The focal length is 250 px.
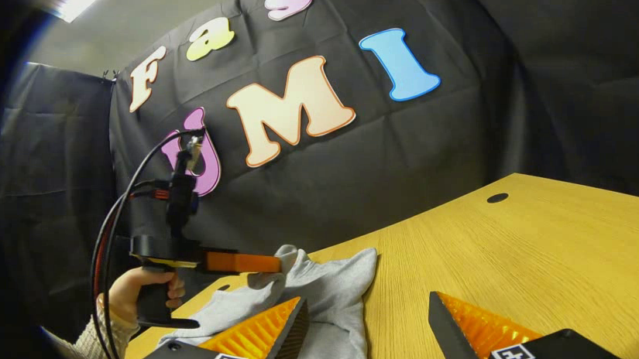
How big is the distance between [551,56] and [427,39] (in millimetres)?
462

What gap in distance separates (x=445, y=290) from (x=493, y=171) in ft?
1.89

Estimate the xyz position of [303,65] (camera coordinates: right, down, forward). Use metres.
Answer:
(-0.072, -0.443, 0.777)

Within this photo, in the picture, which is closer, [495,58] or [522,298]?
[522,298]

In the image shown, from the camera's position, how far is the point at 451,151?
2.188 feet

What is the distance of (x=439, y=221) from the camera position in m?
0.53

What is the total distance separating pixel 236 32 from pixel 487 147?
1086mm

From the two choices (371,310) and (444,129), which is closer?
(371,310)

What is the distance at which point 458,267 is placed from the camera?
0.31 meters

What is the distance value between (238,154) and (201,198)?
0.787 ft

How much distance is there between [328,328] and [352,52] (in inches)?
34.06

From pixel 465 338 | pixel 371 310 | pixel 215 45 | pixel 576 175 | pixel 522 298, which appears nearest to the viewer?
pixel 465 338

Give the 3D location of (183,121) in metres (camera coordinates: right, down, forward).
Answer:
(-0.546, -0.261, 0.857)

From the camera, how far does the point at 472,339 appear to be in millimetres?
70

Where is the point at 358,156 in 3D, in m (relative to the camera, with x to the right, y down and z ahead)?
(0.112, -0.076, 0.722)

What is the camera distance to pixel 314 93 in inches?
29.93

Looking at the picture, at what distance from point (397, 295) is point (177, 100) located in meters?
1.07

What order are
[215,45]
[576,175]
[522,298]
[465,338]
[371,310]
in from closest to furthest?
[465,338]
[522,298]
[371,310]
[576,175]
[215,45]

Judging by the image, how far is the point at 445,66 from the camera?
26.44 inches

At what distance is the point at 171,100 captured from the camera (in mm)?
875

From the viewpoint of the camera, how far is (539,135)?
0.61 m

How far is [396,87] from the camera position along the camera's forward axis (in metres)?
0.71
